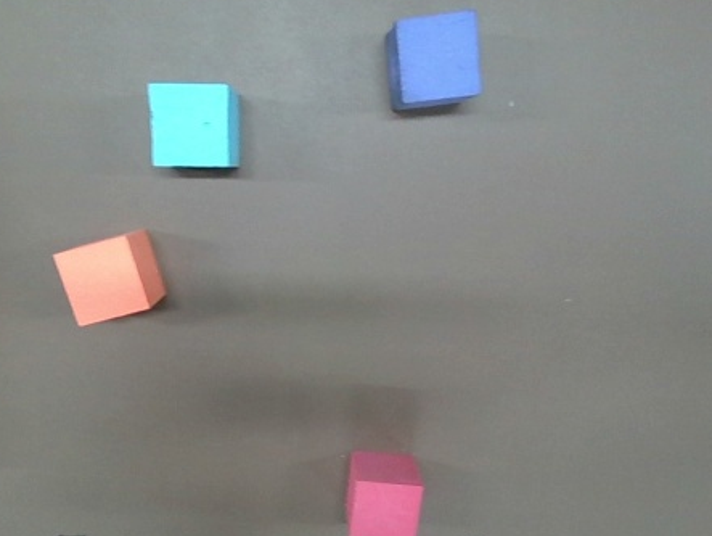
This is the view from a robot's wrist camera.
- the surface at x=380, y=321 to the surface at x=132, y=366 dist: 0.228 m.
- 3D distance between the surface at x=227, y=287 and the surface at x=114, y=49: 0.214 m.
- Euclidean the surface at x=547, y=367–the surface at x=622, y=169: 0.185 m.
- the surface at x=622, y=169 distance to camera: 0.556 m.
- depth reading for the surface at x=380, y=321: 0.562 m.
